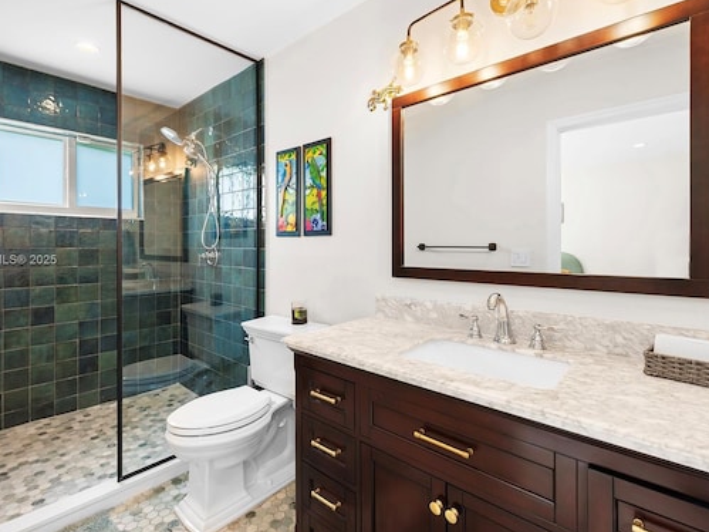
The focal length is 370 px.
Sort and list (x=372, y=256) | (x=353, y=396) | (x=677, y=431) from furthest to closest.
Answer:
1. (x=372, y=256)
2. (x=353, y=396)
3. (x=677, y=431)

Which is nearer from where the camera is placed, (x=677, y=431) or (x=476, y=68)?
(x=677, y=431)

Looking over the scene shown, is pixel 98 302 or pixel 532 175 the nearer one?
pixel 532 175

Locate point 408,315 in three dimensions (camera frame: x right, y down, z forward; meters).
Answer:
(0.24, 0.22, 1.69)

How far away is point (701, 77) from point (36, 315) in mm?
3619

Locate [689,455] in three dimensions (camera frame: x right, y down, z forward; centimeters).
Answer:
(57, 33, 68)

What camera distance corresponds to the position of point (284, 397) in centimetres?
193

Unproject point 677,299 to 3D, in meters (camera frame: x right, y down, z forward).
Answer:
(0.94, 0.10, 1.15)

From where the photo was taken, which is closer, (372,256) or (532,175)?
(532,175)

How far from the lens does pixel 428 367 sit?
3.59ft

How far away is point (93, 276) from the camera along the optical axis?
269 cm

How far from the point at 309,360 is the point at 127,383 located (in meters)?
1.38

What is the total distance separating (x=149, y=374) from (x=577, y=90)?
263 centimetres

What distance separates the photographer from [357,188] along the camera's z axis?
6.16ft

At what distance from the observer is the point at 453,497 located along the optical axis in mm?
983

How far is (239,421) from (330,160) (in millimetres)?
1383

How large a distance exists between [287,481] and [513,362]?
1391mm

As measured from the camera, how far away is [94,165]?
2.68 m

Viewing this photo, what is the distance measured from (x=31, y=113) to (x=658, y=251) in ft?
11.7

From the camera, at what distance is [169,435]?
5.26 ft

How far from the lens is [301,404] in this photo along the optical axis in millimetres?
1350

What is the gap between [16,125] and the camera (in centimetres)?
237

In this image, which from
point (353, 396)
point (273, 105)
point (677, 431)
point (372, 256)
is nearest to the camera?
point (677, 431)
